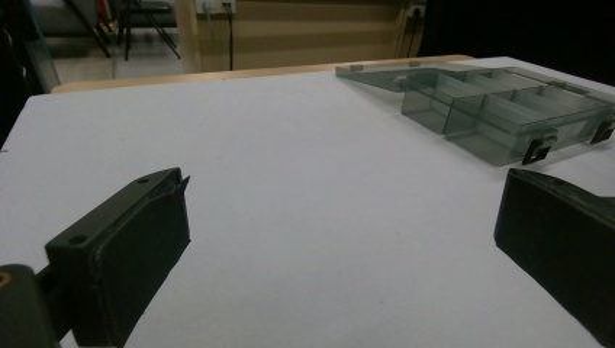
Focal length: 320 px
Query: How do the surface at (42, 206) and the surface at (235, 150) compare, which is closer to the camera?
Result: the surface at (42, 206)
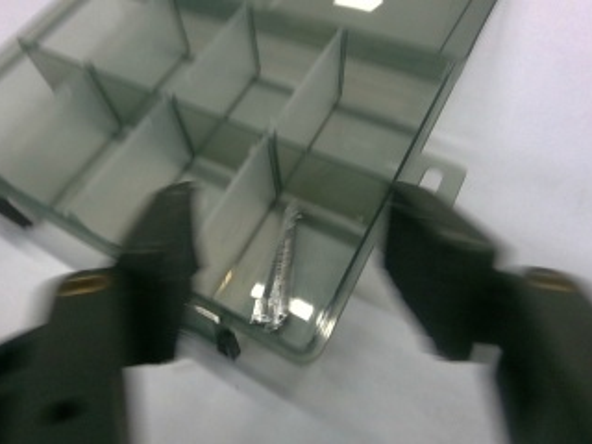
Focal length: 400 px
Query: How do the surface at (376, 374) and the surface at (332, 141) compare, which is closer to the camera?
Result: the surface at (376, 374)
